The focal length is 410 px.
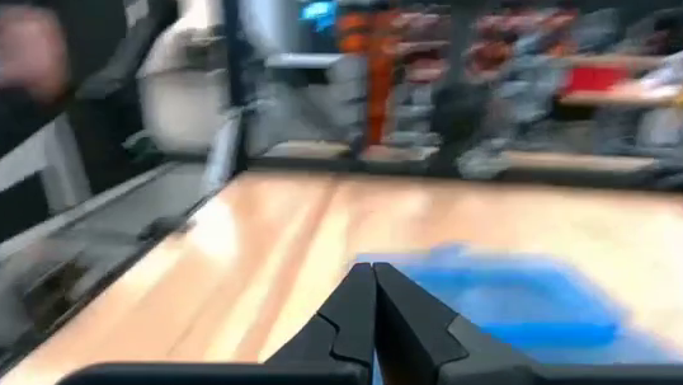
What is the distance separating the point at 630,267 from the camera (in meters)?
0.432

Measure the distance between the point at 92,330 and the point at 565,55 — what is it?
215.6cm

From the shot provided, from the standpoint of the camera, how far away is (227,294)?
1.274 ft

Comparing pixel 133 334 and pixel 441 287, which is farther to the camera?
pixel 441 287

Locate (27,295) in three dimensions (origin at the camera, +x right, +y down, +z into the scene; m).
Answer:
(-0.258, 0.085, 0.325)

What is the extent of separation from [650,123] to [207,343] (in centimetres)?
384.9

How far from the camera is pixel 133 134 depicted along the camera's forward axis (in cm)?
77.3

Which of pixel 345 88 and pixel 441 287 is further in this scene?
pixel 345 88

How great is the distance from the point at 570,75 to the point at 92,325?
2.151 metres

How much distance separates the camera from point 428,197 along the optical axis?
60.6 centimetres

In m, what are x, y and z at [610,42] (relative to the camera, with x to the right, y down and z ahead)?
(2.253, -1.255, 3.526)

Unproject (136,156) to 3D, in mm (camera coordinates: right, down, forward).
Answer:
(-395, -68, 782)

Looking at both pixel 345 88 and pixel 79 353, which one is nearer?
pixel 79 353

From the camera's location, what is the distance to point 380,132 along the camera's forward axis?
8.032ft

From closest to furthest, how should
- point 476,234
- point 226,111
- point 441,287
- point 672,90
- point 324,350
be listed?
point 324,350
point 441,287
point 476,234
point 226,111
point 672,90

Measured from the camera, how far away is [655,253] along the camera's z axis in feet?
1.494

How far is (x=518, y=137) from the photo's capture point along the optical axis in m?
2.058

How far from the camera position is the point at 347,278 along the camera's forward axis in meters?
0.093

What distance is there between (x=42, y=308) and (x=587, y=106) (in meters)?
2.393

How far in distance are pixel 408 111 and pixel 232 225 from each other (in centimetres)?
192.9

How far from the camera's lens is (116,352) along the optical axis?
1.035ft

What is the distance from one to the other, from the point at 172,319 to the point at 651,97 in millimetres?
2196

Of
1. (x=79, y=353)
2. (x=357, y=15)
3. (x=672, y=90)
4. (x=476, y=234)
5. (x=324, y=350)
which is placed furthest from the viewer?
(x=357, y=15)
